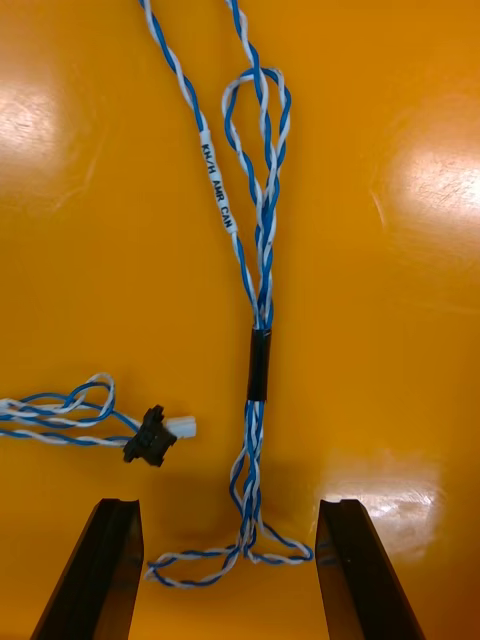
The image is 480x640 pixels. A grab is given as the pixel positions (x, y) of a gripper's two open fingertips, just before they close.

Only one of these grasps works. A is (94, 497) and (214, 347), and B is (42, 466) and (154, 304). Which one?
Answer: A

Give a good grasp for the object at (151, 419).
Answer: [[113, 498], [203, 354]]

